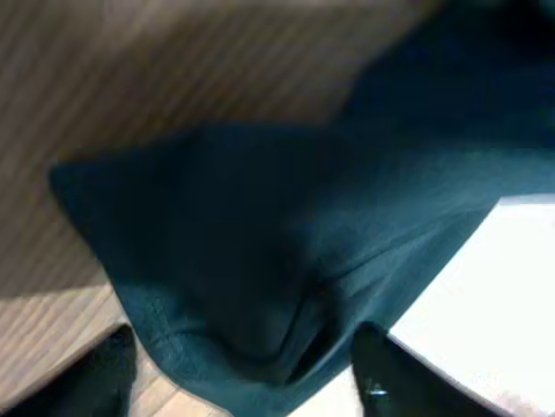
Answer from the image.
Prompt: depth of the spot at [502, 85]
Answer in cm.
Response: 10.7

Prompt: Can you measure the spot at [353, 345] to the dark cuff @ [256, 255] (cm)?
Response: 3.2

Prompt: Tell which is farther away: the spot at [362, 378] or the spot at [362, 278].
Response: spot at [362, 278]

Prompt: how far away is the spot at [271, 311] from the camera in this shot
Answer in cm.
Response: 10.4

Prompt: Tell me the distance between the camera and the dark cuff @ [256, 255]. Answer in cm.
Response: 9.8

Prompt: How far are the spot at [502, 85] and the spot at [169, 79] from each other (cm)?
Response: 8.9

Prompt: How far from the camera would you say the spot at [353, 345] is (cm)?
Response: 9.3

